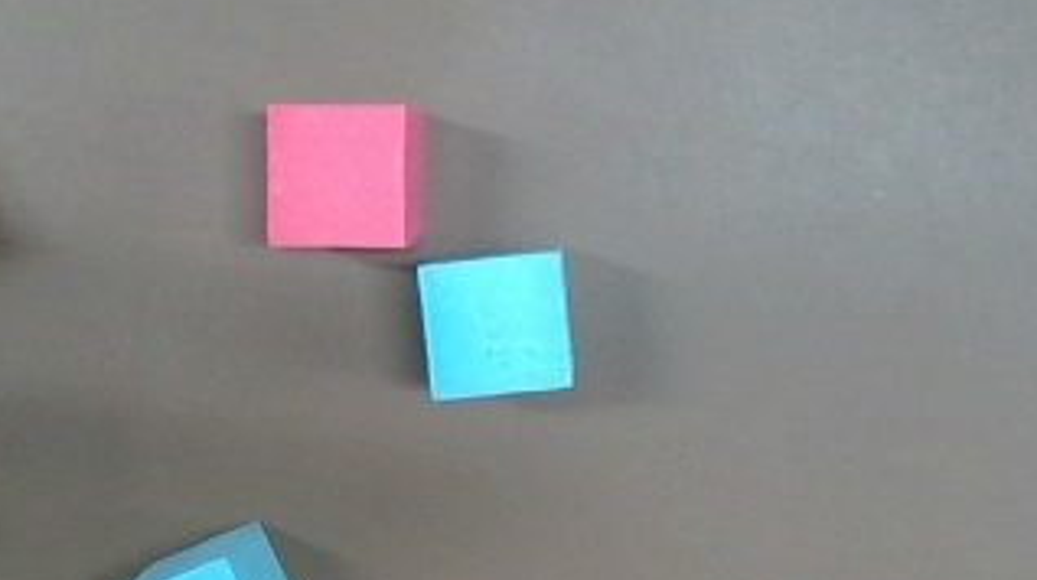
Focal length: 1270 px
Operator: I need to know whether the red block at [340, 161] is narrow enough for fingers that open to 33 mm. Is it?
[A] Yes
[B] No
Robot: B
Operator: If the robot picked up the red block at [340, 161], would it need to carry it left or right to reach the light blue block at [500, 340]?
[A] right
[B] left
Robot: A
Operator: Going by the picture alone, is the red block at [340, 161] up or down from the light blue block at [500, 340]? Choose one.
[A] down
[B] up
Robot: B
